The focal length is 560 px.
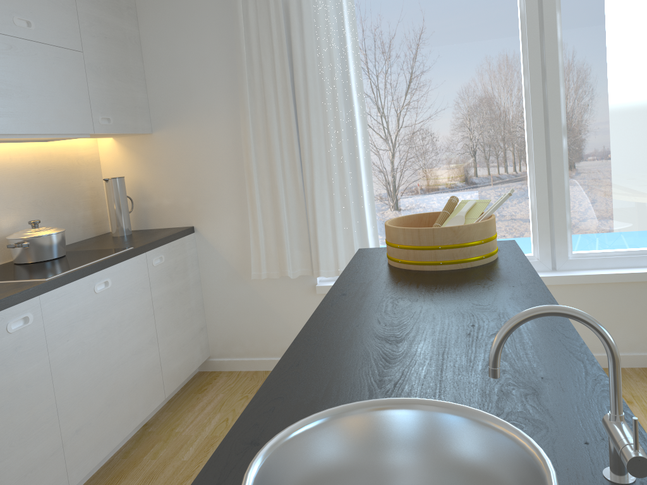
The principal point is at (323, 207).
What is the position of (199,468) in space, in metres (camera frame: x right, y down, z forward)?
(-0.55, 1.17, 2.50)

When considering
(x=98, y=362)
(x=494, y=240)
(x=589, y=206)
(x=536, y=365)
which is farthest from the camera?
(x=589, y=206)

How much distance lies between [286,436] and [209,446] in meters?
2.06

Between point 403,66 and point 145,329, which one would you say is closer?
point 145,329

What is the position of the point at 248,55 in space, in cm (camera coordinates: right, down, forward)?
(-43, -88, 324)

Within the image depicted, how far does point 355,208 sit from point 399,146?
0.45 metres

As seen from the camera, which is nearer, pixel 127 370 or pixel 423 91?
pixel 127 370

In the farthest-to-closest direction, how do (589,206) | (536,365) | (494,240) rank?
1. (589,206)
2. (494,240)
3. (536,365)

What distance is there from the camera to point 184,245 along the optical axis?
337 centimetres

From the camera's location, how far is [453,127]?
320cm

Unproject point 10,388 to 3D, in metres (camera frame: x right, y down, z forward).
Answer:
(-1.11, 0.65, 1.99)

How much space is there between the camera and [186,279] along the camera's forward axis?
337 cm

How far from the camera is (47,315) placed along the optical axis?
7.20ft

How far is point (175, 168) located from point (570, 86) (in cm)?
235

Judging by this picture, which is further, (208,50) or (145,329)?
(208,50)

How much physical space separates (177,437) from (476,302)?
2.00 m

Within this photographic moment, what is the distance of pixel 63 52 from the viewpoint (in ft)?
8.90

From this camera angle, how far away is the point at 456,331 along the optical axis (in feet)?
3.98

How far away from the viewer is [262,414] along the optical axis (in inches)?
36.2

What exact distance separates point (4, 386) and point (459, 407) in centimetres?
175

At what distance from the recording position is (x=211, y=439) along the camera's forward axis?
2.74 metres

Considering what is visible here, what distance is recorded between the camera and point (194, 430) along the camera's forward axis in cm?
285

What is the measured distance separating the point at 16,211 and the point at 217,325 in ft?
4.44
